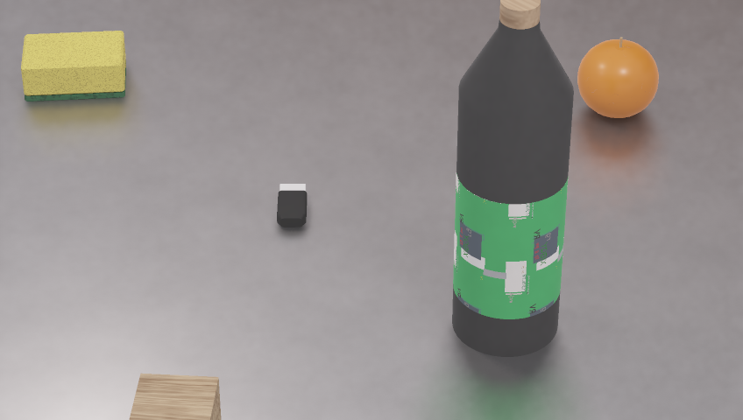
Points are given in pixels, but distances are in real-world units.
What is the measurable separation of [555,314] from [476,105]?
0.729 ft

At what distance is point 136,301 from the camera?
174.8 centimetres

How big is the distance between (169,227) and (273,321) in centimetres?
16.3

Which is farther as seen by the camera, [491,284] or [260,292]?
[260,292]

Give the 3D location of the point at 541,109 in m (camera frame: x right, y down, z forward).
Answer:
(0.127, -0.075, 1.552)

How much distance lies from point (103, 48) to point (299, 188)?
0.900ft

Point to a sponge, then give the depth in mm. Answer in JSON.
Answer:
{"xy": [74, 66], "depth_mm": 1973}

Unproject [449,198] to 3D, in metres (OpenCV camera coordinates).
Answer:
(0.070, -0.011, 1.866)

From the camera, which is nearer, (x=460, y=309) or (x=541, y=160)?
(x=541, y=160)

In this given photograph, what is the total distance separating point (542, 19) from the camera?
2.114m

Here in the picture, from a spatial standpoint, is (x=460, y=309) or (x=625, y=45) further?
(x=625, y=45)

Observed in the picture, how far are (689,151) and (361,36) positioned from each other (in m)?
0.367

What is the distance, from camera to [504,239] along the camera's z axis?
1.618 m

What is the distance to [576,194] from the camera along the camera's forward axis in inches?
73.62

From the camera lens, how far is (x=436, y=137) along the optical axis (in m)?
1.943

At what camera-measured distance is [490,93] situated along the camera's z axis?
5.099ft

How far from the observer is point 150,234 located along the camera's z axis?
71.74 inches

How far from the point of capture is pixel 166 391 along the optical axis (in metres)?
1.565

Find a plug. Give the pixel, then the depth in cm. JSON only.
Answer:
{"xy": [292, 206], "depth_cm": 183.4}
